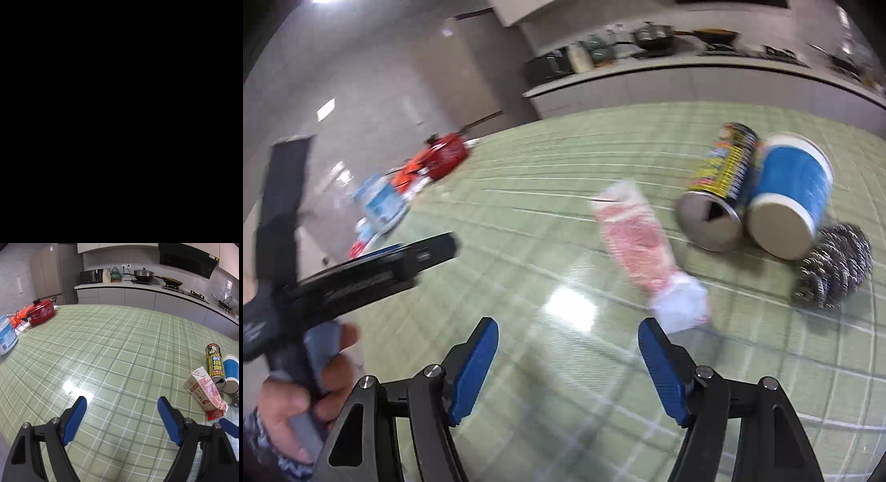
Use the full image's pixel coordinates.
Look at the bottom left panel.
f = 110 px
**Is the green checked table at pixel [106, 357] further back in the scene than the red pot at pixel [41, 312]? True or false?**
false

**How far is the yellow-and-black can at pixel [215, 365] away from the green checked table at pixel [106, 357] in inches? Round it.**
Best guess: 10 inches.

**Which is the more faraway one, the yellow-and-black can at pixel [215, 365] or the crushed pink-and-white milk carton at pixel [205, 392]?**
The yellow-and-black can is farther.

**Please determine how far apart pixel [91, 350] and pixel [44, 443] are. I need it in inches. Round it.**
Around 9 inches, point to point.

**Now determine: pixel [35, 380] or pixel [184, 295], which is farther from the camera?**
Pixel [184, 295] is further away.

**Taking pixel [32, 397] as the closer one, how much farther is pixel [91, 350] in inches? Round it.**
That's about 4 inches.

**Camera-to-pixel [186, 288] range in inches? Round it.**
The depth is 53 inches.

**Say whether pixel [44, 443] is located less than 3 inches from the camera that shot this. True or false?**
false

